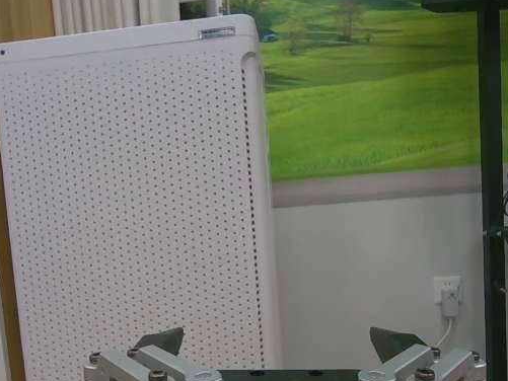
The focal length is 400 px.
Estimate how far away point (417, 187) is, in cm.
125.4
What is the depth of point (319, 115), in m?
1.267
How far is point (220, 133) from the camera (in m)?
0.783
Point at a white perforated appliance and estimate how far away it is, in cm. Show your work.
Position in the image: (132, 132)
Edges: (14, 266), (271, 237)
Size in pixels = √((271 − 14)² + (266 − 237)²) = 259 px
True size ≈ 55.9 cm
Depth = focal length × true size / size in pixels = 400 × 55.9 / 259 = 86.3 cm
